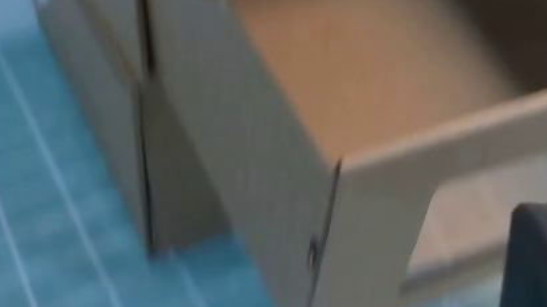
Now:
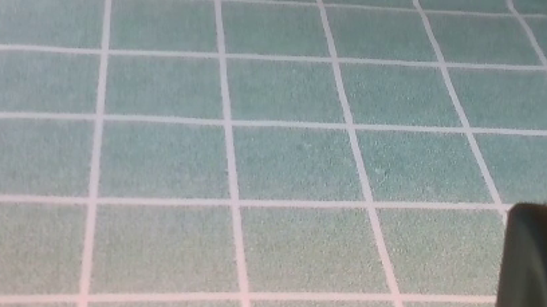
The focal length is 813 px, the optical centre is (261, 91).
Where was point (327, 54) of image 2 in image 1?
out of view
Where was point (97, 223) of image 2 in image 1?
out of view
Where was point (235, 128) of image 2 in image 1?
out of view
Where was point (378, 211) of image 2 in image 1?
out of view
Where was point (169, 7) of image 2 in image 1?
out of view
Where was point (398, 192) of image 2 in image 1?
out of view
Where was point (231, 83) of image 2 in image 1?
out of view
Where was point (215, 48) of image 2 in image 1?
out of view
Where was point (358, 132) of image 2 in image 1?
out of view
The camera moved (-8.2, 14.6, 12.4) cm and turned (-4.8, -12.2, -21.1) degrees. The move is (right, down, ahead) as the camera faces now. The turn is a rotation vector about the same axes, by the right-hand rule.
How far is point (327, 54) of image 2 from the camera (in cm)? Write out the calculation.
Same point in image 1: out of view, so can't triangulate
Estimated depth ≈ 34.7 cm
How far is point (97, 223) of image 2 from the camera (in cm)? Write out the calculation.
Same point in image 1: out of view, so can't triangulate
Estimated depth ≈ 26.6 cm
